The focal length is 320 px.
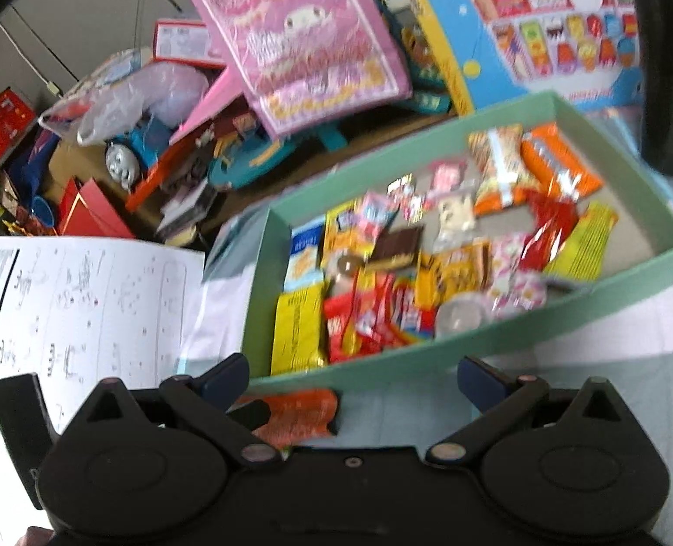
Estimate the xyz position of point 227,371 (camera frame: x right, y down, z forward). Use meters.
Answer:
(-0.039, 0.035, 0.106)

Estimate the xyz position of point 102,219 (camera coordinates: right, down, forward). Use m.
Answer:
(-0.520, -0.121, 0.573)

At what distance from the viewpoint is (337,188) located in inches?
15.37

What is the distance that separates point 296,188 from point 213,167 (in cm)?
21.6

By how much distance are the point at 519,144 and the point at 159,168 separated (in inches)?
23.44

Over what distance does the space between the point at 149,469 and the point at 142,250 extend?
1.892ft

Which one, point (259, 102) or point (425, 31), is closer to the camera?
point (425, 31)

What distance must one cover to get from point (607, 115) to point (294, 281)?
0.453 m

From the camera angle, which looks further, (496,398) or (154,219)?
(154,219)

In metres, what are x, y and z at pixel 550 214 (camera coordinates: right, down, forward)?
(0.172, -0.049, 0.217)

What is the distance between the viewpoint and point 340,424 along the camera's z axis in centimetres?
25.7

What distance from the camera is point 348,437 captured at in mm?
246

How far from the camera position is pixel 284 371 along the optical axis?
0.964ft

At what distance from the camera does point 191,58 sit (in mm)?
605

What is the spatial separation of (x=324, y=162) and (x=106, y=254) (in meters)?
0.421

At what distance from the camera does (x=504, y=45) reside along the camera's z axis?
259 mm

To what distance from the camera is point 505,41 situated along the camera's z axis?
25.5 cm

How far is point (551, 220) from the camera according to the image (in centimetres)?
21.4

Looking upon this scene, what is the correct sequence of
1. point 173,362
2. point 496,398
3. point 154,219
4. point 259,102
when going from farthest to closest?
point 154,219 → point 173,362 → point 259,102 → point 496,398

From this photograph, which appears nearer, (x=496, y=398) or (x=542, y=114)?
(x=496, y=398)

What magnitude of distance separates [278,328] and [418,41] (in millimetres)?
547

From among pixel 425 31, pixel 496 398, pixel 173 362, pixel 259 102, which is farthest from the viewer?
pixel 173 362

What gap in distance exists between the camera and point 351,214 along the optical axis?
14.45 inches
